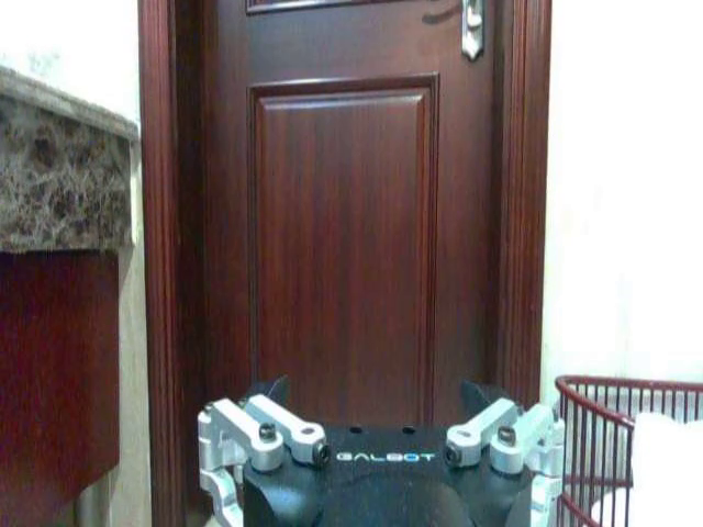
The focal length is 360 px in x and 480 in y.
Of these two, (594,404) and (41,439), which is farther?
(41,439)

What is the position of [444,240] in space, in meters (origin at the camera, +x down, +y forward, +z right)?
(-0.047, 0.775, 0.193)

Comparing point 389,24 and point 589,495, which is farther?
point 389,24

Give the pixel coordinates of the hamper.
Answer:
(593, 422)

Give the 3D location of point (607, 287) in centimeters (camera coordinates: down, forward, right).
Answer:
(2.3, 63.1, 45.1)

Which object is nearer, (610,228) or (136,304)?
(610,228)

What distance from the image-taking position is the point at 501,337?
667mm

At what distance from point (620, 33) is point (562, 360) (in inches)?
17.41

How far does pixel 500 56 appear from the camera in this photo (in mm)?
690

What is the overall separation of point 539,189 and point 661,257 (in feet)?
0.751

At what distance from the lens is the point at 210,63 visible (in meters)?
0.833

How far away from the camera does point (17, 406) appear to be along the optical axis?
1.928 feet

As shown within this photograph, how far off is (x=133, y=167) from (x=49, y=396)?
1.200 ft

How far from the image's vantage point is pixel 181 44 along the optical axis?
76.9 centimetres

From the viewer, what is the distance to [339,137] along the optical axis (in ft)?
2.622

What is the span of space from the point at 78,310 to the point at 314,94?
58.3 cm

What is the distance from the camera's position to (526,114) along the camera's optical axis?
2.055 ft

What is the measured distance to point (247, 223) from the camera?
2.761ft
